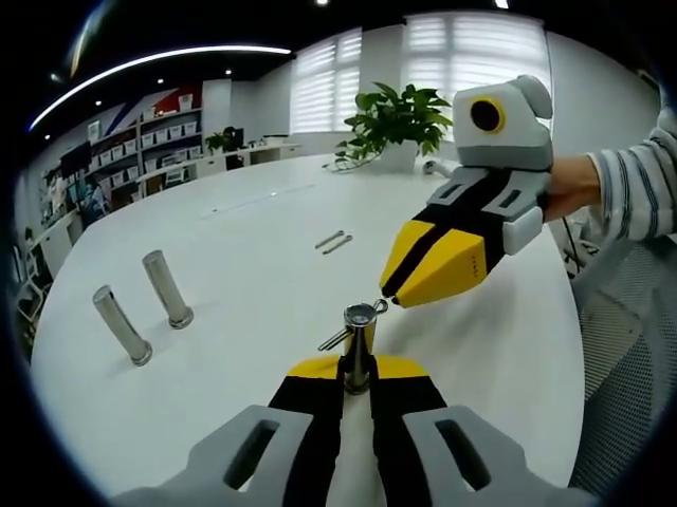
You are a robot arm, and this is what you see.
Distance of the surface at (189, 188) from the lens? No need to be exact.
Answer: Looking through the camera, the surface at (189, 188) is about 61 cm away.
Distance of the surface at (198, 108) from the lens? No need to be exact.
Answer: Looking through the camera, the surface at (198, 108) is about 305 cm away.
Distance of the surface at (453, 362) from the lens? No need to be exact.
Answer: Looking through the camera, the surface at (453, 362) is about 14 cm away.
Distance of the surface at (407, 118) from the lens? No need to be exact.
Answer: Looking through the camera, the surface at (407, 118) is about 66 cm away.
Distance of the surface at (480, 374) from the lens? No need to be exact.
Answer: Looking through the camera, the surface at (480, 374) is about 12 cm away.
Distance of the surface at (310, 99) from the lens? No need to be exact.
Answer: Looking through the camera, the surface at (310, 99) is about 309 cm away.
